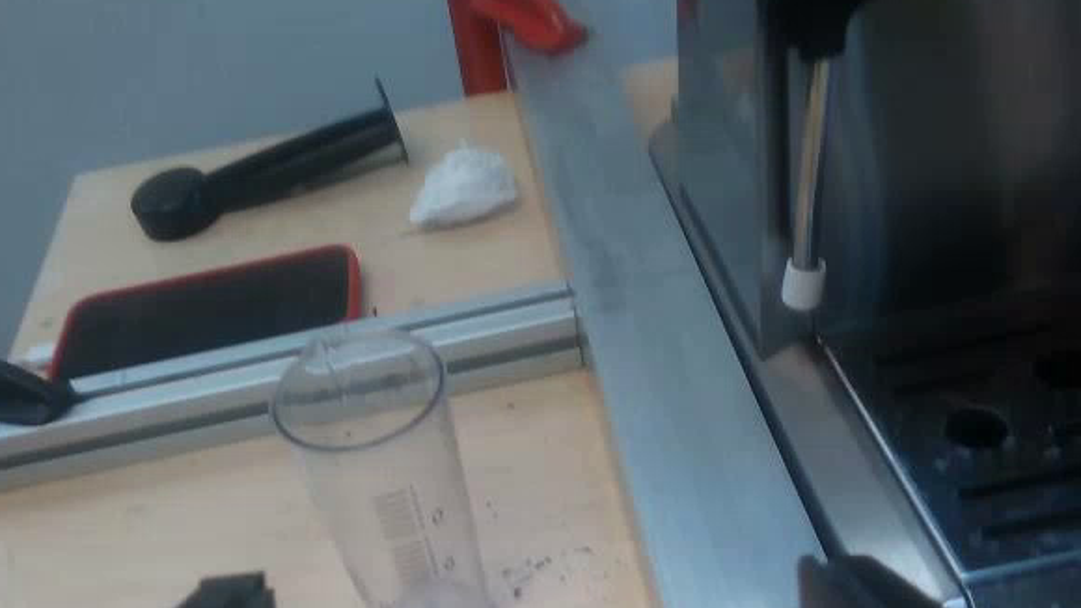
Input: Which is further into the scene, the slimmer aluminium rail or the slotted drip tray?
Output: the slimmer aluminium rail
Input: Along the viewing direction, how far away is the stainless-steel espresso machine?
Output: 0.370 meters
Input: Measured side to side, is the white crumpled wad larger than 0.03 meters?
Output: yes
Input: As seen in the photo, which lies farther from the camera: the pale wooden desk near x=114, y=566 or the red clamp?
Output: the red clamp
